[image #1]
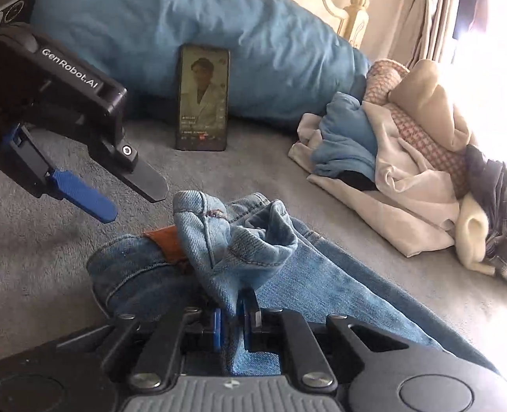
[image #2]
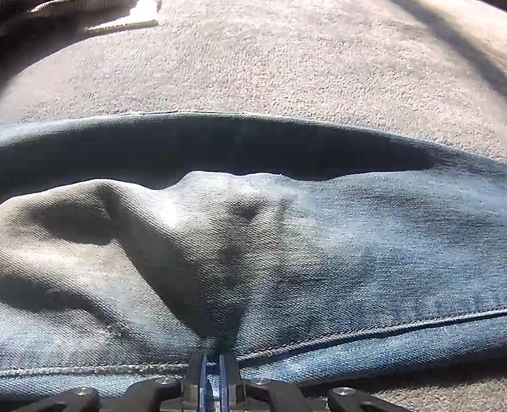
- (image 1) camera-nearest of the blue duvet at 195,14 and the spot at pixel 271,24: blue duvet at 195,14
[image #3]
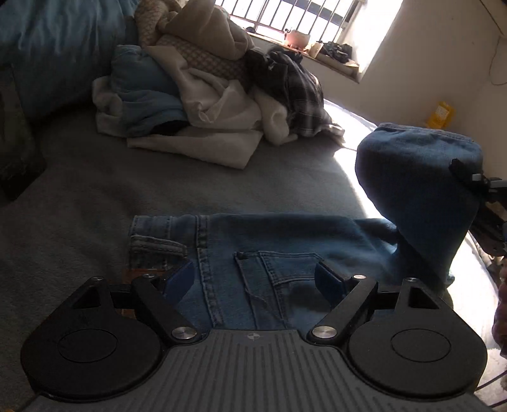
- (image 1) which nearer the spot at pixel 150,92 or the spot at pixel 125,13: spot at pixel 125,13
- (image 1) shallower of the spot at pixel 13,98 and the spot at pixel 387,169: spot at pixel 13,98
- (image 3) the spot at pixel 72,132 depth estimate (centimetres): 27.8
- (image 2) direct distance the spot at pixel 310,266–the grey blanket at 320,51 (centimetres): 23.6
